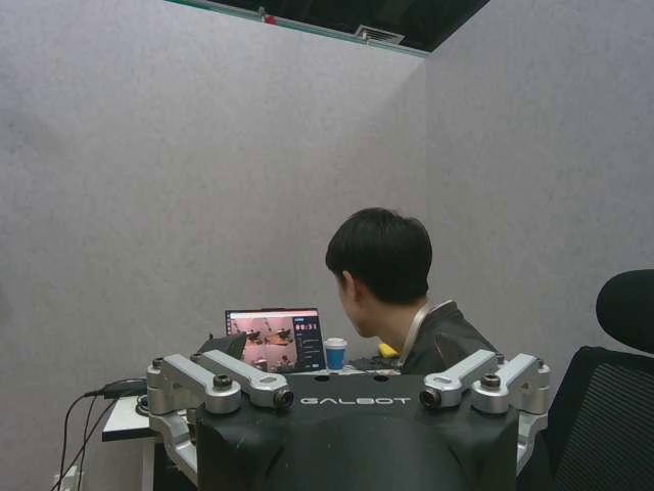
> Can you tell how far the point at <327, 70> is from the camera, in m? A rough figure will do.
1.6
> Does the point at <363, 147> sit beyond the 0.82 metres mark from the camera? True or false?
true
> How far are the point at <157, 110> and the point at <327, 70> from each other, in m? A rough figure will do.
0.8
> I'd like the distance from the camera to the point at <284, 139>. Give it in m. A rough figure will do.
1.5
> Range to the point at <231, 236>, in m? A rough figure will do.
1.4
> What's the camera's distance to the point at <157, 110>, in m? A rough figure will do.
1.4
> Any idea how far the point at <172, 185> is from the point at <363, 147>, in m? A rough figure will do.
0.9
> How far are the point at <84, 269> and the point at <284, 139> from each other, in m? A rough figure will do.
0.9
